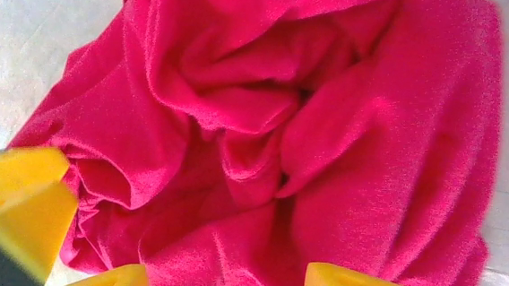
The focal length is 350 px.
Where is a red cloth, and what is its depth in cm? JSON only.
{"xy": [282, 107], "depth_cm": 12.7}
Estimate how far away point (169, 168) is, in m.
0.180
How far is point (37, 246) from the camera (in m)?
0.139
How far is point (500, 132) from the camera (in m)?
0.146
